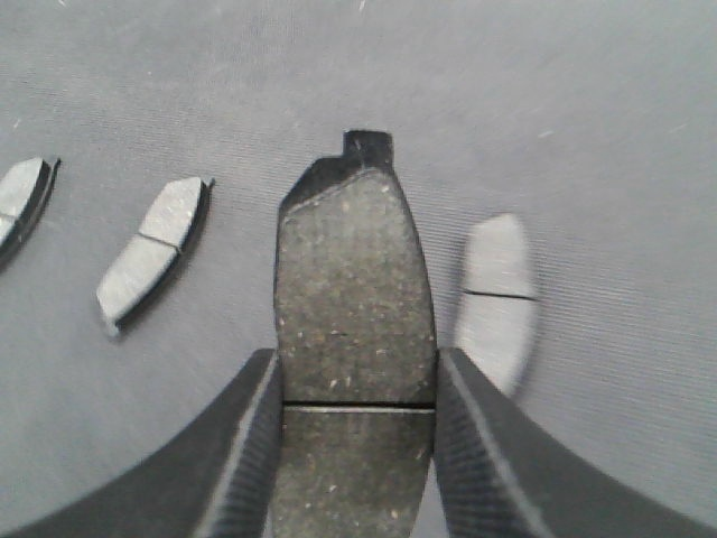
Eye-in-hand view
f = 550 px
### Looking at this photo, is the spot at (651,377) or the spot at (16,442) farther from where the picture was taken?
(A) the spot at (16,442)
(B) the spot at (651,377)
A

### Which is closest to the camera between the spot at (548,339) and the spot at (63,46)?
(A) the spot at (63,46)
(B) the spot at (548,339)
B

### how far past the spot at (383,354) is the spot at (326,33), depth-wise
(A) 30 centimetres
(B) 10 centimetres
(C) 6 centimetres
(D) 17 centimetres
A

### How far do you reckon the spot at (548,339) is from the spot at (301,64)?
(A) 38 centimetres
(B) 26 centimetres
(C) 18 centimetres
B

### How far away does the spot at (301,64) sit from the point where this was shot?
(A) 41 centimetres
(B) 71 centimetres
A

### What distance is there between the spot at (651,377) and the spot at (383,354)?
(A) 4 centimetres
(B) 9 centimetres
(C) 20 centimetres
C

